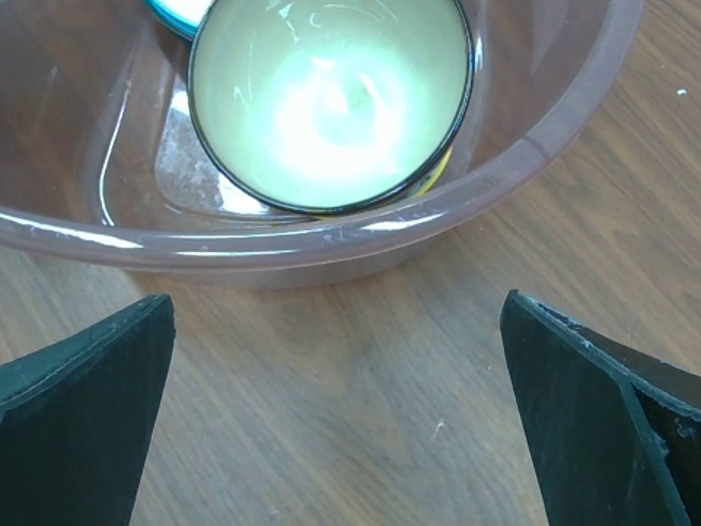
**Question:** distance the point at (411, 165) and the point at (504, 485)
I need it in inches. Roughly is fine. Answer in JSON.
**Answer:** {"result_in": 8}

**Question:** How far away from the viewer does the point at (18, 268) sit, in inches? Roughly is fine. Answer in JSON.
**Answer:** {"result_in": 14}

**Question:** What's the distance from my viewpoint to the point at (411, 165), in inches? Roughly is fine. Answer in JSON.
**Answer:** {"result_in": 10}

**Question:** Is the point at (327, 204) in front of the point at (131, 32), as seen from the camera? Answer in JSON.
**Answer:** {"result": true}

